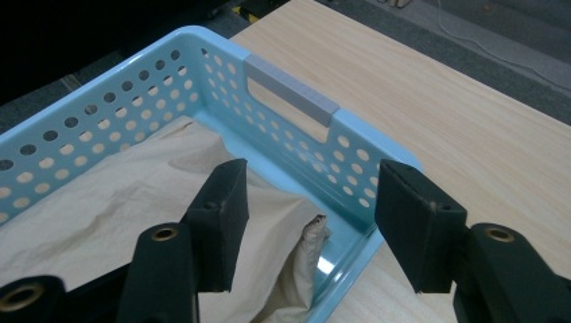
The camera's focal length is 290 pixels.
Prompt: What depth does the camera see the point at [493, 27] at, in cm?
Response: It's 142.0 cm away.

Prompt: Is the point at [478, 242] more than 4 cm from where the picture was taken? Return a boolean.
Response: true

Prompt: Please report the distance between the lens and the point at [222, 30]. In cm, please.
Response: About 140.2 cm.

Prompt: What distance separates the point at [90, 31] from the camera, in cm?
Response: Depth: 93.1 cm.

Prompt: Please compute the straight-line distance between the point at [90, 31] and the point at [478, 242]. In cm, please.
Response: Just about 117.8 cm.

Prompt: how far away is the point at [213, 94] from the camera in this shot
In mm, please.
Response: About 275 mm.

